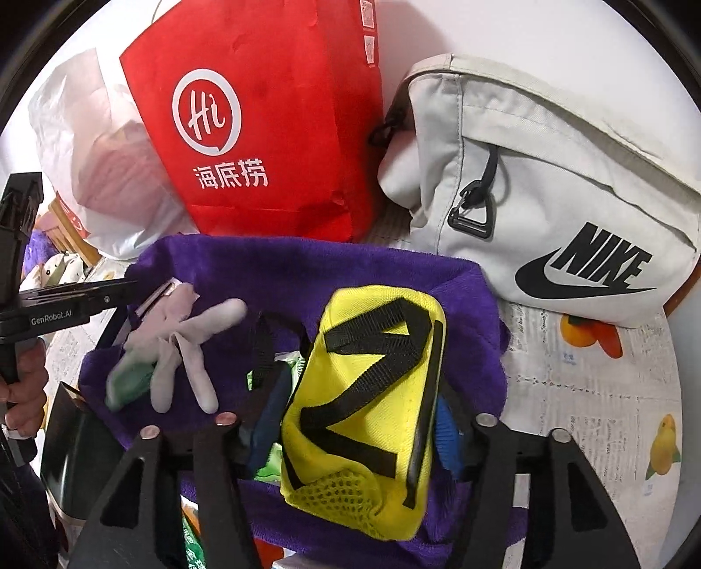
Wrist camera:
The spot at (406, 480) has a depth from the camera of 0.079 metres.
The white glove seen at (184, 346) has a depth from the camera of 0.173 metres.
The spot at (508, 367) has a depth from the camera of 0.174 metres.
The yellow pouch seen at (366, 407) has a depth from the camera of 0.100 metres.
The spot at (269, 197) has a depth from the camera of 0.214 metres.
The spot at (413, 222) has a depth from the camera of 0.232 metres.
